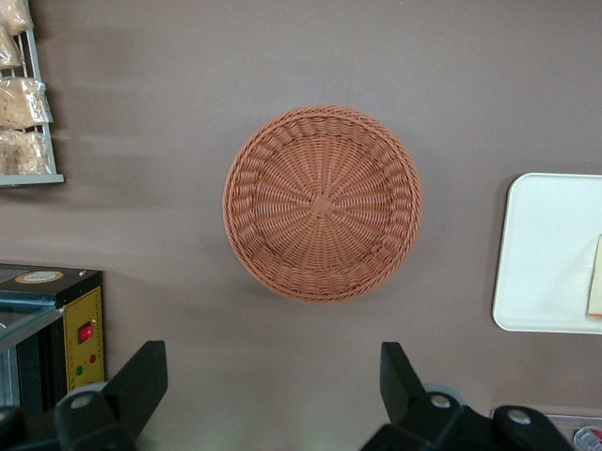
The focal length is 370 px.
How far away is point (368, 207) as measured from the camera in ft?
1.891

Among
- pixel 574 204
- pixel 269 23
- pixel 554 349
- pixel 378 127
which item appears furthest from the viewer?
pixel 554 349

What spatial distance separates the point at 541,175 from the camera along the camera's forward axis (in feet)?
1.877

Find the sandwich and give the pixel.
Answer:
[594, 281]

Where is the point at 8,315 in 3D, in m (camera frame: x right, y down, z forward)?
(-0.402, 0.116, 0.496)

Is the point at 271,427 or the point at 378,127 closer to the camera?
the point at 378,127

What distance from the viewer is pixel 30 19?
0.533 metres

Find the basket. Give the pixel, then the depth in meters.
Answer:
[324, 201], 0.576 meters

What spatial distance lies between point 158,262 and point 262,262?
18.5cm

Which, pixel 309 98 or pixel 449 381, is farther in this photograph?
pixel 449 381

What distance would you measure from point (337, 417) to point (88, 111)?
66.8 cm

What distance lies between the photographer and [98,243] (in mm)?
611

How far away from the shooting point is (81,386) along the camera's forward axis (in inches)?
22.88

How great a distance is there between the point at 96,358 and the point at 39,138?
36.7cm

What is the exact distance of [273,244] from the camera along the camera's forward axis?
59.2cm

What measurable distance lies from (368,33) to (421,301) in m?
0.435

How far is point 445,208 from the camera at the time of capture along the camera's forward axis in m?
0.588

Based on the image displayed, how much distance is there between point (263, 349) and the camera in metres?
0.638

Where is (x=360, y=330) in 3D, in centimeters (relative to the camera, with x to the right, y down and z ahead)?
(9.8, 17.2, 62.8)
